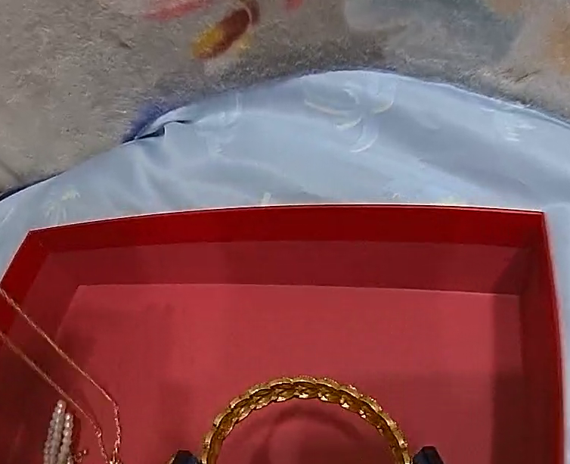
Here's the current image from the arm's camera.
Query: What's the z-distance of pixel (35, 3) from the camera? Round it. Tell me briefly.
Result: Relative to the camera, pixel (35, 3) sits at a depth of 10 inches.
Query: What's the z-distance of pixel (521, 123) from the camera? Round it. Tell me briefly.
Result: Relative to the camera, pixel (521, 123) sits at a depth of 8 inches.
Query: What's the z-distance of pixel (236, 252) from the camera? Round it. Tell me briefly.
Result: Relative to the camera, pixel (236, 252) sits at a depth of 8 inches.
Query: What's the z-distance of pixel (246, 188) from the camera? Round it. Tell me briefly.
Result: Relative to the camera, pixel (246, 188) sits at a depth of 10 inches.
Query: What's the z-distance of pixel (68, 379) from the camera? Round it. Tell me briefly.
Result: Relative to the camera, pixel (68, 379) sits at a depth of 8 inches.
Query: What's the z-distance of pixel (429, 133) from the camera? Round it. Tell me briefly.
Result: Relative to the camera, pixel (429, 133) sits at a depth of 9 inches.
